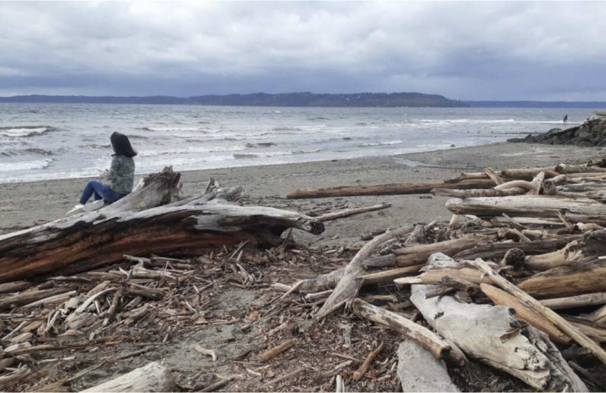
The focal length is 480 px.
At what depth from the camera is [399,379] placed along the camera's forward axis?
308 cm

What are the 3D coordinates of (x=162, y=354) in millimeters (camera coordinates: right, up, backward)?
(-1103, -1242, -3744)

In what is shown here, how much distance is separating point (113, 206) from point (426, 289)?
3.80 m

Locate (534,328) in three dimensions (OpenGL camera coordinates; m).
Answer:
(1.42, -0.81, -2.93)

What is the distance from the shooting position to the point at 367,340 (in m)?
3.63

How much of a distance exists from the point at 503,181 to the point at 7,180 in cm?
1619

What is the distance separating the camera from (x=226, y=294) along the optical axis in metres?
4.77

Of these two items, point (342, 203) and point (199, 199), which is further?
point (342, 203)

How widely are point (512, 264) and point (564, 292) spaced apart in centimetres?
41

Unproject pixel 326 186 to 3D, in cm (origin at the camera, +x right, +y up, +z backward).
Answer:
(67, 30, -1369)

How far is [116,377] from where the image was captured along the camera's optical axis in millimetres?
3426

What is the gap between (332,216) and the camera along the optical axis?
7391 mm

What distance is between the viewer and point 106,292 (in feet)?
15.4

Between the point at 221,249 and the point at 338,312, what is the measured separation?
2.22 metres

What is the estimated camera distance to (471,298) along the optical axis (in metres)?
3.67

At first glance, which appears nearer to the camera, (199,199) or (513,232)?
(513,232)

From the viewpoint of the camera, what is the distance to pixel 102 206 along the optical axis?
6.64 metres

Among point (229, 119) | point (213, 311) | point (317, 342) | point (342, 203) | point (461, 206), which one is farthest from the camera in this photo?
point (229, 119)

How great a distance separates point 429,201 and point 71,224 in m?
6.73

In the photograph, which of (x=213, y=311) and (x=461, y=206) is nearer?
(x=213, y=311)

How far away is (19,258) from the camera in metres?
4.99

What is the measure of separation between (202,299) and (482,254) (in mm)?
2638

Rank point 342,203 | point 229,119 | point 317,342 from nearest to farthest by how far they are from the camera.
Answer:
point 317,342, point 342,203, point 229,119
